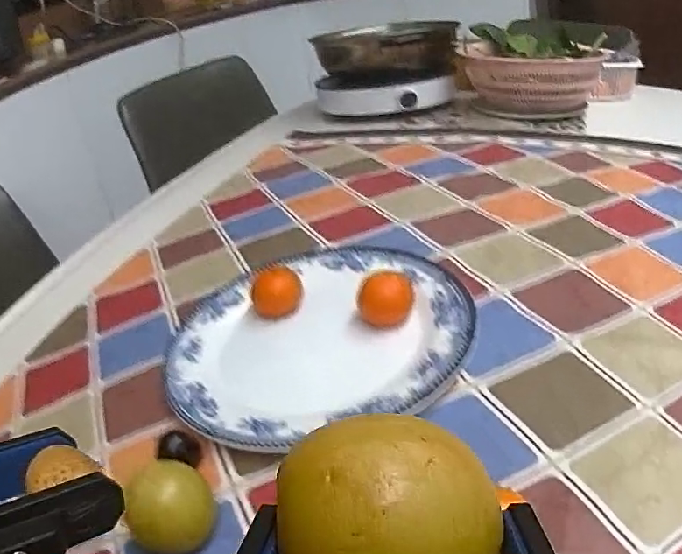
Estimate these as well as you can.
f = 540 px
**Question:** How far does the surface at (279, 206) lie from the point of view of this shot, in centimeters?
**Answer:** The camera is 61.0cm from the surface at (279, 206).

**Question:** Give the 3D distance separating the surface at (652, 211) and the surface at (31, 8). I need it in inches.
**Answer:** It's about 67.4in.

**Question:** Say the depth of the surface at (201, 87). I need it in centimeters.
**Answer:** Roughly 105.9cm.

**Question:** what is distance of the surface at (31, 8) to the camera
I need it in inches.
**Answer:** Around 52.0in.

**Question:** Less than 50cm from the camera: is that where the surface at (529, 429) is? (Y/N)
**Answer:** Y.

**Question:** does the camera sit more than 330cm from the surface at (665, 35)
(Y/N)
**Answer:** N.

